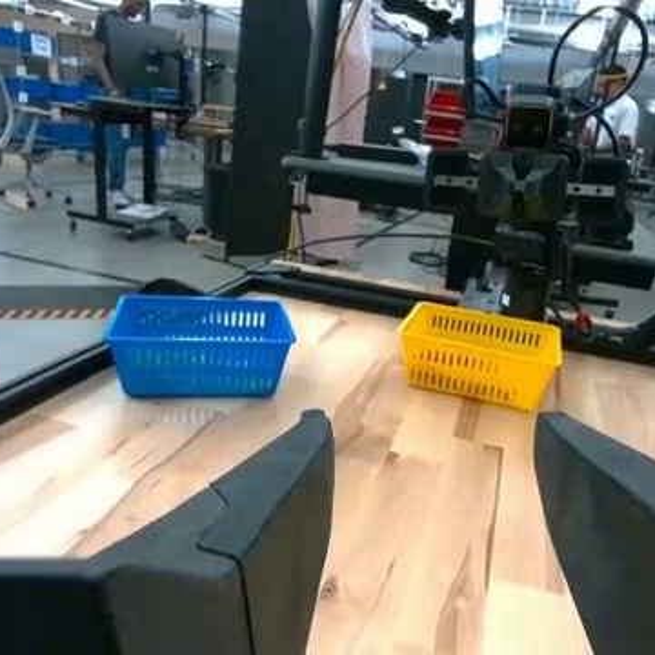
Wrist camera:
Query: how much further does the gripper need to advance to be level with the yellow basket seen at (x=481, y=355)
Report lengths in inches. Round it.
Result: ~16 in
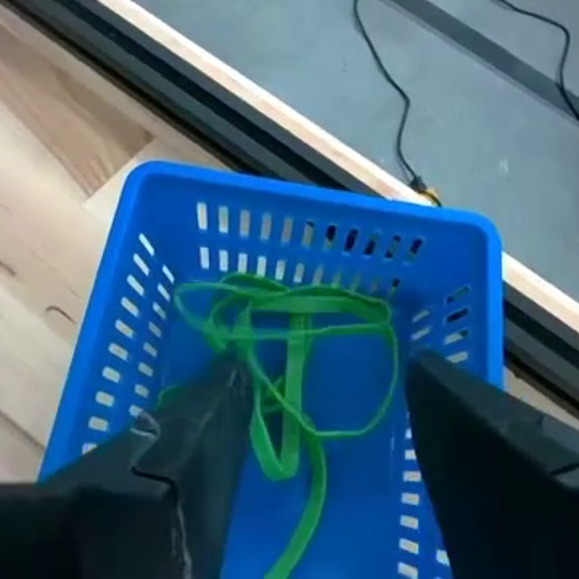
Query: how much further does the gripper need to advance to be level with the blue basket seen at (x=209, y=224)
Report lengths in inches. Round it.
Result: ~3 in
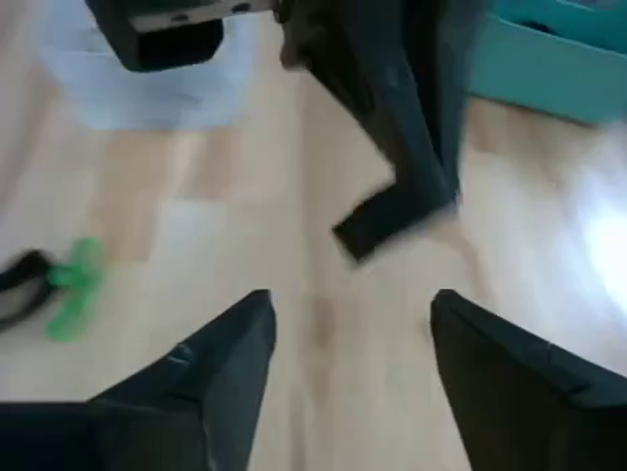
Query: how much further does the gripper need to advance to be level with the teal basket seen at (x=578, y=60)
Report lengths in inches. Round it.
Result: ~11 in
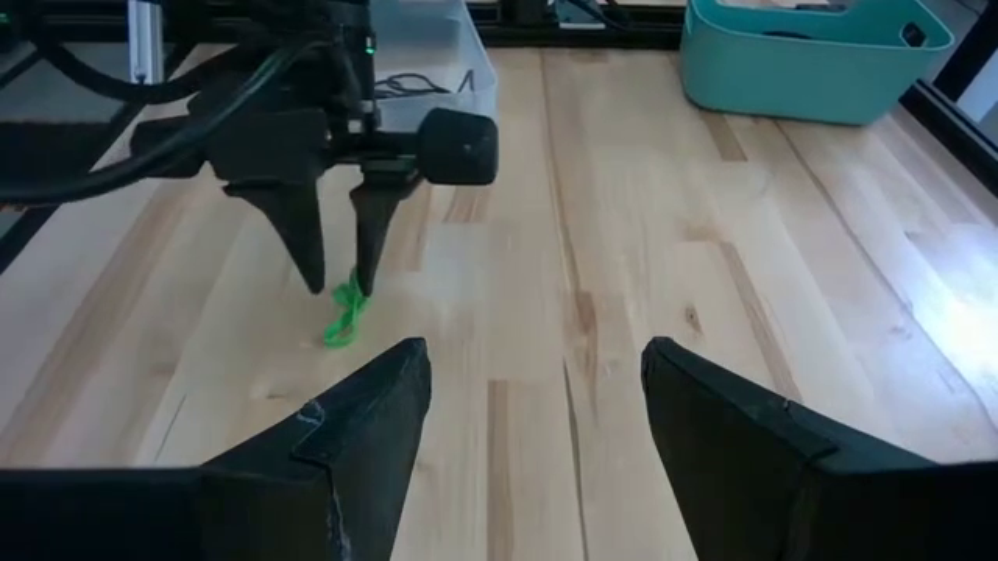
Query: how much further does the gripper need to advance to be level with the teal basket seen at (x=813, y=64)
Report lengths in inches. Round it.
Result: ~14 in
